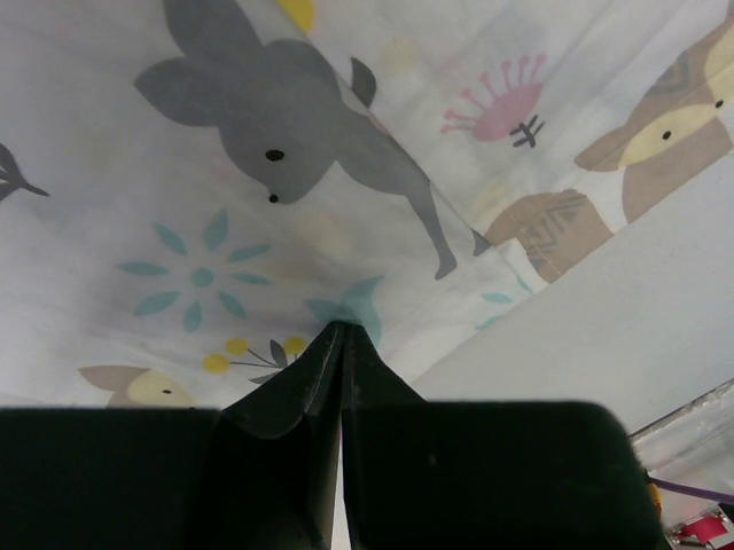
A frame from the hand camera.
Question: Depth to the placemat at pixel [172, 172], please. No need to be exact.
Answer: 94 millimeters

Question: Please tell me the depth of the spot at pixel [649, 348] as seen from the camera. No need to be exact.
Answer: 222 millimeters

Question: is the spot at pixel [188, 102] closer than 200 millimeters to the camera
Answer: yes

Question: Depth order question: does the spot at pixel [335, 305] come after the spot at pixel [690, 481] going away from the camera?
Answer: no

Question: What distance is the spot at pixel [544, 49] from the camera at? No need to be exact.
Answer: 96 millimeters

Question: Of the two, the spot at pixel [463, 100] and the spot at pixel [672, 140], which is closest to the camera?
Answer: the spot at pixel [463, 100]

